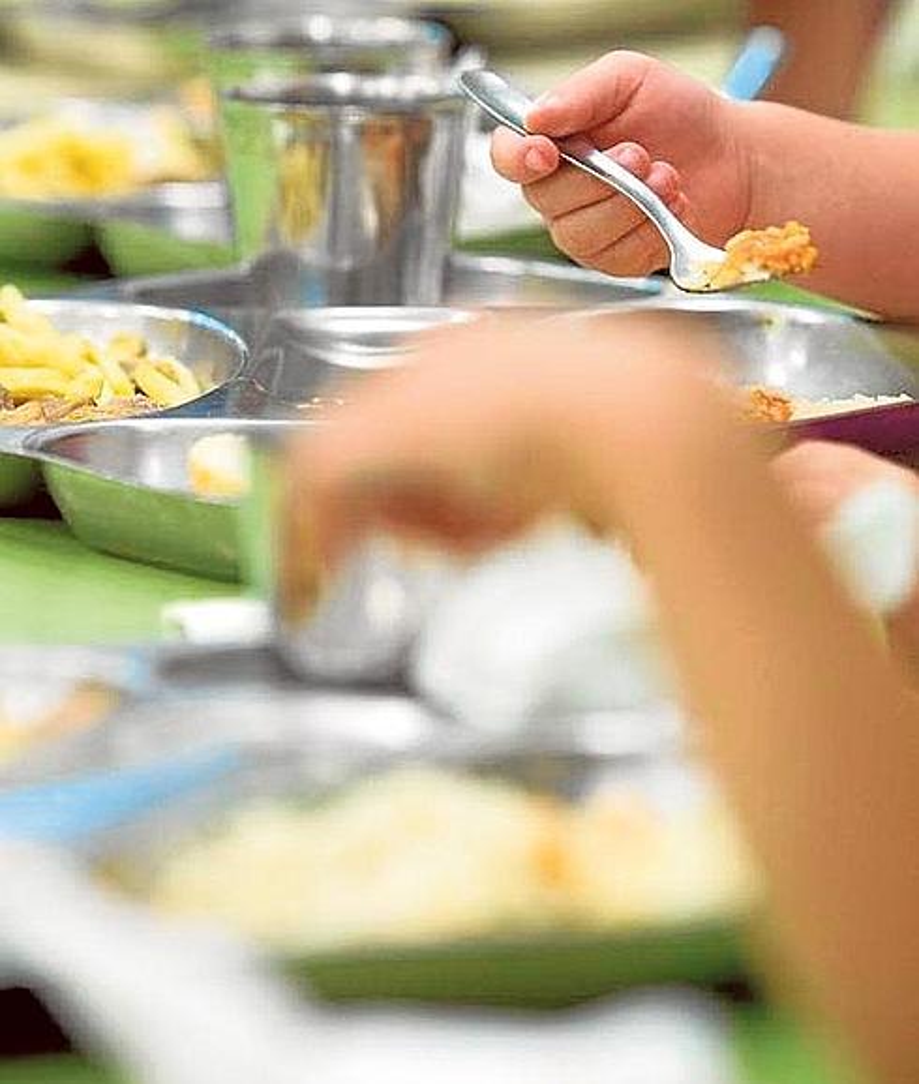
Length of the stainless steel cup located at column 323, row 601 (longest side)?
roughly 0.09 m
How far off is the white tissue located at column 541, row 634 from the metal spoon located at column 610, row 173?
roughly 0.61 m
Of the two, the stainless steel cup located at column 323, row 601 and the metal spoon, which is closest to the camera?
the stainless steel cup
